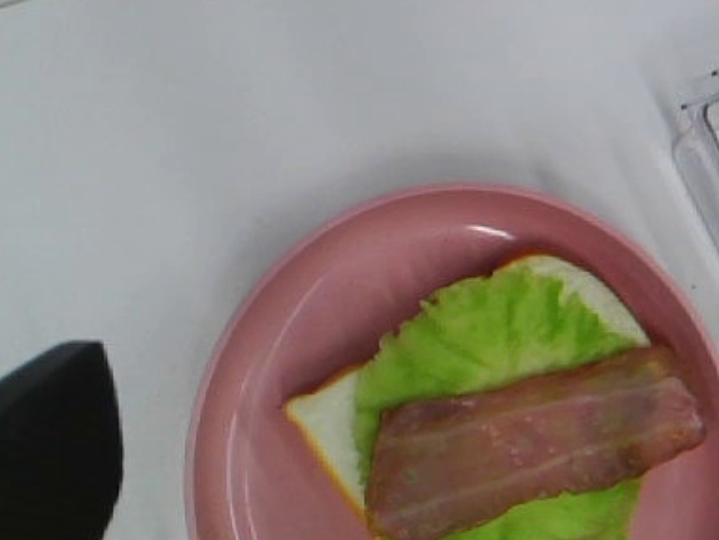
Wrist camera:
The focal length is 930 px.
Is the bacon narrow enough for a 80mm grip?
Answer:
Yes.
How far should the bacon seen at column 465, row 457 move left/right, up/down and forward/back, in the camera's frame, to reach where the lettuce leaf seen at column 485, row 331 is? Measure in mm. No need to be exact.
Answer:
8mm right; 43mm up; 17mm forward.
